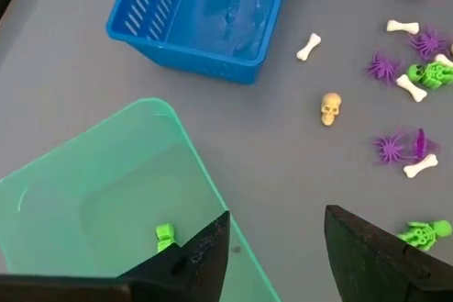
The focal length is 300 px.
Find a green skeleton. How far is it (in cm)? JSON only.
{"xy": [435, 74], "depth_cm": 22.7}
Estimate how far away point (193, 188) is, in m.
0.23
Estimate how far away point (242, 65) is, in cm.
19.2
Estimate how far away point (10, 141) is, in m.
0.25
